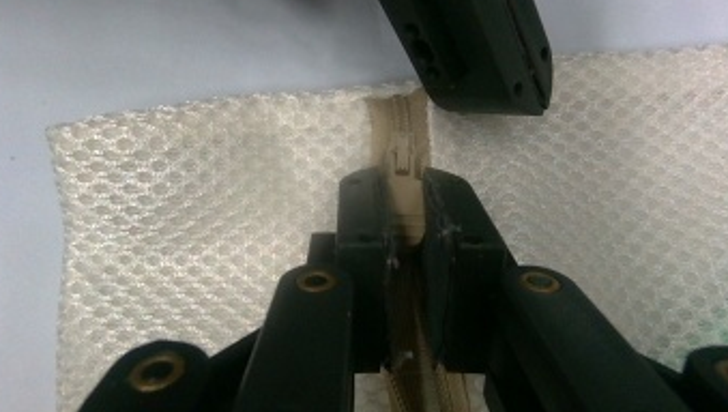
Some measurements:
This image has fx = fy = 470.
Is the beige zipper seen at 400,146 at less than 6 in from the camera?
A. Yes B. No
A
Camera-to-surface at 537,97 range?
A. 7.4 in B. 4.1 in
B
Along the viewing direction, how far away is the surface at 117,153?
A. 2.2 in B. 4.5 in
B
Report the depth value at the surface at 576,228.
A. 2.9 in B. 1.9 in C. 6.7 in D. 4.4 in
D
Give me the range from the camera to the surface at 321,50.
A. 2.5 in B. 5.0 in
B
